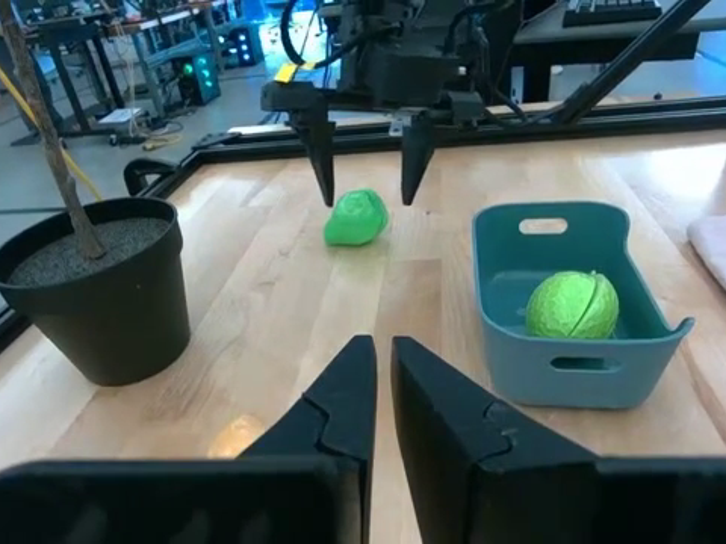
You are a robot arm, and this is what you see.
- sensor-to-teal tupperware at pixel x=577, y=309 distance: 11.2 inches
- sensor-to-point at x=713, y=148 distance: 21.4 inches
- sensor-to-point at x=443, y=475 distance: 2.8 inches
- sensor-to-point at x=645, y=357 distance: 9.3 inches
